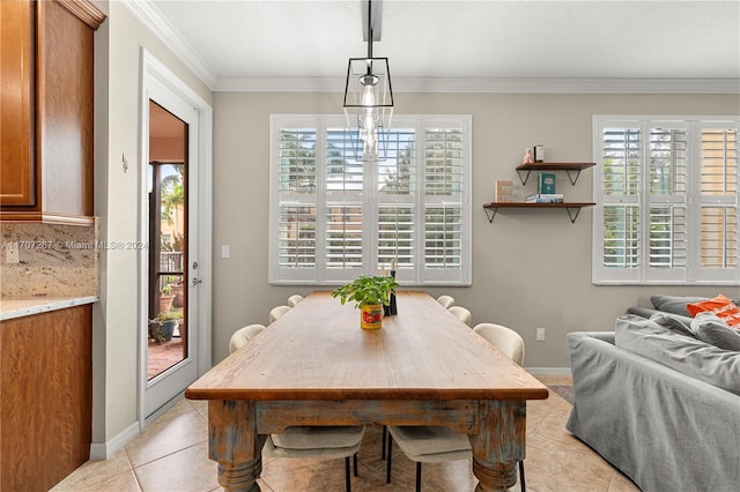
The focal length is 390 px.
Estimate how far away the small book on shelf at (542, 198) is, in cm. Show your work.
Edges: (526, 198), (563, 198)
Real span ~ 33.3 cm
Apparent span = 563 - 526 = 37 px
Distance = focal length * real span / apparent span = 390 * 33.3 / 37 = 351.0 cm
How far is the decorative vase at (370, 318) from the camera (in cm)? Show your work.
Edges: (372, 304), (372, 329)
Real span ~ 12.5 cm
Apparent span = 329 - 304 = 25 px
Distance = focal length * real span / apparent span = 390 * 12.5 / 25 = 195.0 cm
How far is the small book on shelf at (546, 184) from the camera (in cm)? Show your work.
Edges: (546, 172), (546, 194)
Real span ~ 20.1 cm
Apparent span = 194 - 172 = 22 px
Distance = focal length * real span / apparent span = 390 * 20.1 / 22 = 356.3 cm
